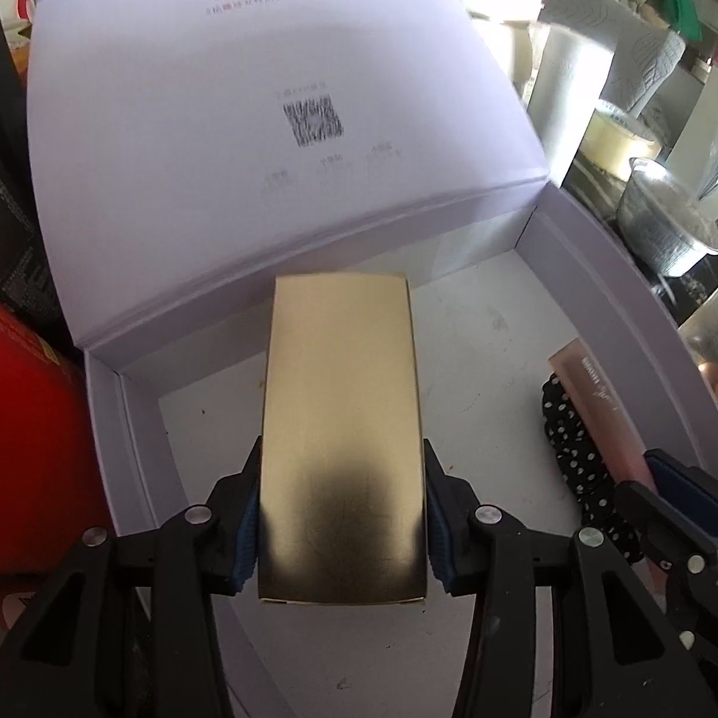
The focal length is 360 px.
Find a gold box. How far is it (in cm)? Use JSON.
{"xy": [342, 481], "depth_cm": 9.4}
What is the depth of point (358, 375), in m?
0.11
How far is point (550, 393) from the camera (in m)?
0.14
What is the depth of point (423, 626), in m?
0.11
